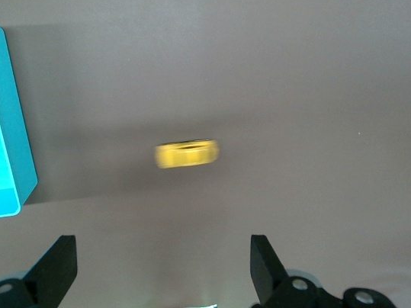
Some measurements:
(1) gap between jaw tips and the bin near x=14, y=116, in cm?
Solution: 43.5cm
